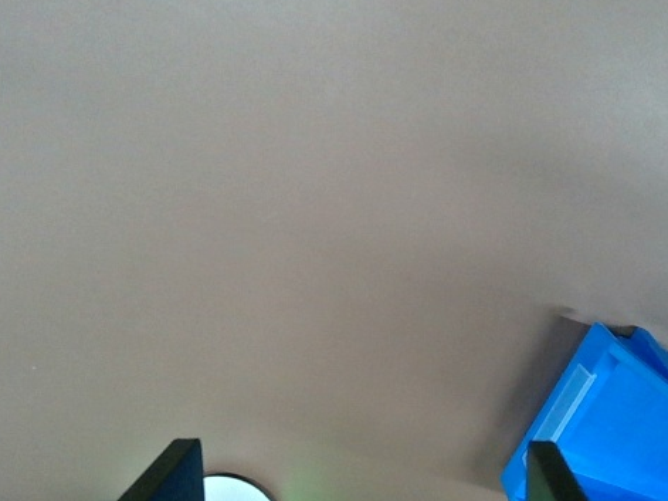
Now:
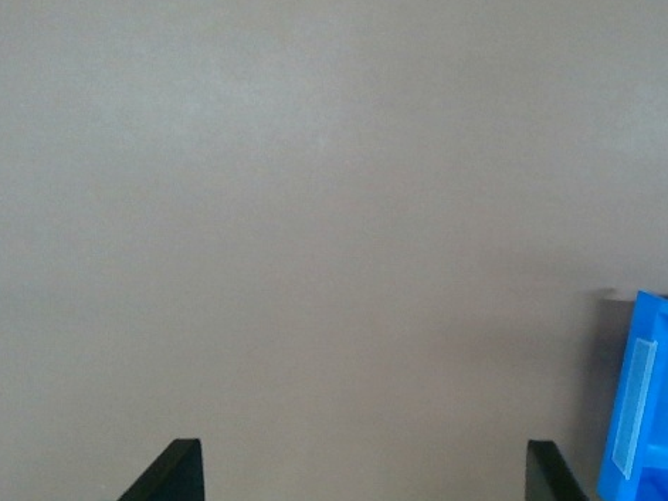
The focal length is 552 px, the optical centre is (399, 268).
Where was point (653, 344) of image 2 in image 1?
[592, 376]
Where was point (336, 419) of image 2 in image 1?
[279, 360]
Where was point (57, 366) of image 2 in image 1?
[0, 245]
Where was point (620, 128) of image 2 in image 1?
[632, 161]
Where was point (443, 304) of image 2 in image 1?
[409, 282]
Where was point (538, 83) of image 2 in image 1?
[568, 92]
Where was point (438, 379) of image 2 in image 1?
[386, 349]
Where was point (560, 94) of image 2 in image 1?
[586, 110]
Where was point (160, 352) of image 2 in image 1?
[114, 258]
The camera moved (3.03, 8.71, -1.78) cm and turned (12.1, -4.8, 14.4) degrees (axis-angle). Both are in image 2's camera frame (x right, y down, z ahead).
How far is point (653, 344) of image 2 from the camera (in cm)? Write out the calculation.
Match in image 1: (592, 376)
Lens distortion: small
With the camera's turn undone = (592, 376) rotated by (-12.1, 4.8, -14.4) degrees = (697, 445)
Disparity in y = 445 - 344 = 101 px
Pixels from centre = 445 - 268 = 177 px
Depth = (focal length × move down - pixels from centre × move ahead) / disparity = (552 × 8.71 - 177 × (-1.78)) / 101 = (4807.92 - (-315.06)) / 101 = 5122.98 / 101 = 50.7 cm
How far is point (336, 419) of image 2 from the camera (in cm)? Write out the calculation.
Match in image 1: (279, 360)
Lens distortion: small
With the camera's turn undone = (279, 360) rotated by (-12.1, 4.8, -14.4) degrees = (363, 506)
Disparity in y = 506 - 419 = 87 px
Pixels from centre = 506 - 268 = 238 px
Depth = (focal length × move down - pixels from centre × move ahead) / disparity = (552 × 8.71 - 238 × (-1.78)) / 87 = (4807.92 - (-423.64)) / 87 = 5231.56 / 87 = 60.1 cm
